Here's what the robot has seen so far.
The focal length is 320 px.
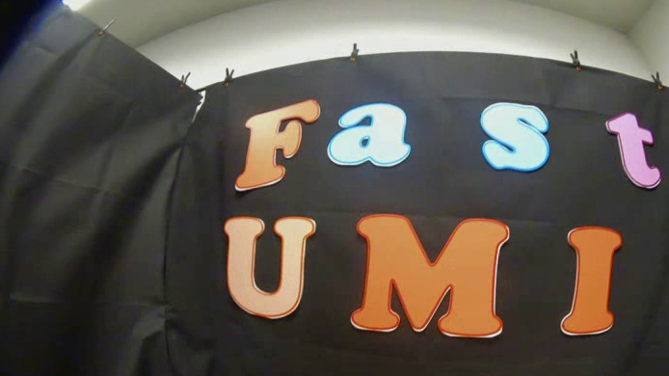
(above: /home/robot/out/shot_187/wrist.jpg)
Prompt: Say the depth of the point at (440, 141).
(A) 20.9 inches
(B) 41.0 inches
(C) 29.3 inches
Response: C

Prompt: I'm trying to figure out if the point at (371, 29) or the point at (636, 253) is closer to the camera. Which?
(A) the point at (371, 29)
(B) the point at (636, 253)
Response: B

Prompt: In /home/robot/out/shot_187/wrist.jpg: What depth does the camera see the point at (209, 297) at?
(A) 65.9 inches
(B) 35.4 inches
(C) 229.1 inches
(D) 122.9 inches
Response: B

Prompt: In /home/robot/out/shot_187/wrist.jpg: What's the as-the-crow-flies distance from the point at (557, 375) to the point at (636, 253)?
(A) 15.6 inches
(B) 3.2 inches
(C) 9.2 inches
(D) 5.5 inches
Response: A

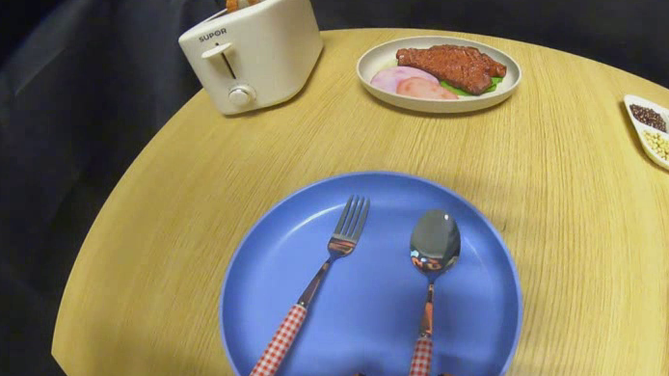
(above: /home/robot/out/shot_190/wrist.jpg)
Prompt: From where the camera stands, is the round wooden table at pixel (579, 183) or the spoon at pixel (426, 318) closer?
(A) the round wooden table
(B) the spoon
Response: B

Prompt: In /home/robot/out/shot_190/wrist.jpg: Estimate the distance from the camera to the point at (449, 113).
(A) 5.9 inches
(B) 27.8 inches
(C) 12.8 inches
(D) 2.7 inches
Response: C

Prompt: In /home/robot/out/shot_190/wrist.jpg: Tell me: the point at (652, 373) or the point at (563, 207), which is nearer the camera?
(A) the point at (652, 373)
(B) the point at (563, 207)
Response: A

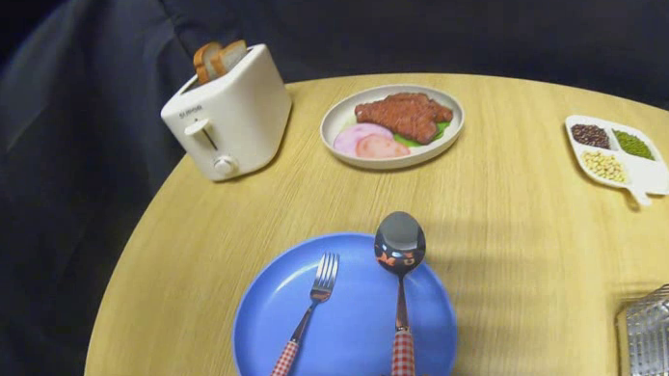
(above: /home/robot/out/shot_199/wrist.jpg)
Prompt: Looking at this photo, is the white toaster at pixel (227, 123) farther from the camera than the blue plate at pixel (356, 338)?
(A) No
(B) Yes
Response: B

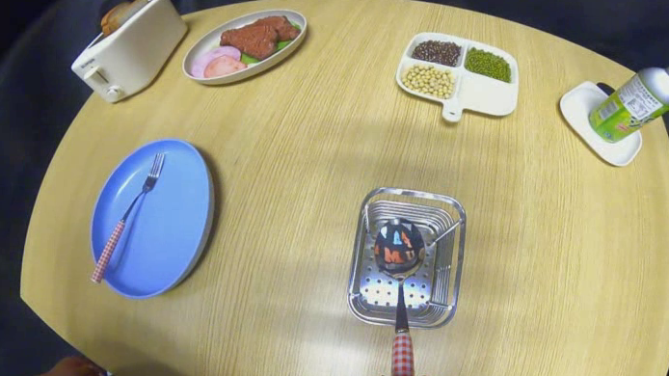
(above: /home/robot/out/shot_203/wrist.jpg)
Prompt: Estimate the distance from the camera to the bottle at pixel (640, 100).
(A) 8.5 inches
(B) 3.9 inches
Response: A

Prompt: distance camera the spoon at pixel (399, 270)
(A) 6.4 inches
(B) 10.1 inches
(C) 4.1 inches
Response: B

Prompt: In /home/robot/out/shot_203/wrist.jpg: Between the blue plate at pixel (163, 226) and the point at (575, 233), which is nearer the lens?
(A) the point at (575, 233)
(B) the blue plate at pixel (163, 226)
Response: A

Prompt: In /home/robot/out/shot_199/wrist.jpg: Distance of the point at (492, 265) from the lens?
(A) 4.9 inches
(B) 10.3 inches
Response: B

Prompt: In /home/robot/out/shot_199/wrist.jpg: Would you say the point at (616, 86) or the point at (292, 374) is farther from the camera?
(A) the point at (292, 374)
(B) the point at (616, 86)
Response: B

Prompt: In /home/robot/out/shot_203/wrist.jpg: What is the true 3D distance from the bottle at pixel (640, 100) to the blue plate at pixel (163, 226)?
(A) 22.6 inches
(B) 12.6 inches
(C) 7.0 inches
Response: A

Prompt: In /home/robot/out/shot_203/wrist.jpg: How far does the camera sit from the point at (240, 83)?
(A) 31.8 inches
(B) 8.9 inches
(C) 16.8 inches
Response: C

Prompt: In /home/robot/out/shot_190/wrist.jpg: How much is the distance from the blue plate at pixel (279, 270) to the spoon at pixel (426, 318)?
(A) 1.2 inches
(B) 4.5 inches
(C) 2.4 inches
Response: B

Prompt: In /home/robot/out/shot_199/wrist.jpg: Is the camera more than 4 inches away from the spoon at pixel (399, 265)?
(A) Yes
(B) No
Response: A

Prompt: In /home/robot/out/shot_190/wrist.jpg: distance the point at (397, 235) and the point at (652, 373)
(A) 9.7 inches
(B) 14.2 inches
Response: A

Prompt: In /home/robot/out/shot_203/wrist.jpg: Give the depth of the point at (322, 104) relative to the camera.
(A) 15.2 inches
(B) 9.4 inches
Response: A

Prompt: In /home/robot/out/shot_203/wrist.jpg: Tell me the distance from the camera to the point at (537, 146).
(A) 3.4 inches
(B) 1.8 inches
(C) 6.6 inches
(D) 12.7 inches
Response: D

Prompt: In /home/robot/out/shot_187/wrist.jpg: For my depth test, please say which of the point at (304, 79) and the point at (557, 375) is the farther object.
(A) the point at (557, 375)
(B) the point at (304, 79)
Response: B

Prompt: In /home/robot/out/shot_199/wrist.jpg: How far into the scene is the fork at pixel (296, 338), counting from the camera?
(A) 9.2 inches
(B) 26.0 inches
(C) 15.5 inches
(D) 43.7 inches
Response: A

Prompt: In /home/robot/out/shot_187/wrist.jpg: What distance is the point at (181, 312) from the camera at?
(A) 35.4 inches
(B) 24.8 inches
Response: A

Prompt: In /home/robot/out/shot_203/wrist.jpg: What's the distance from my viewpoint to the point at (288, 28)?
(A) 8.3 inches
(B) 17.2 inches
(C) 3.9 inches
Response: B

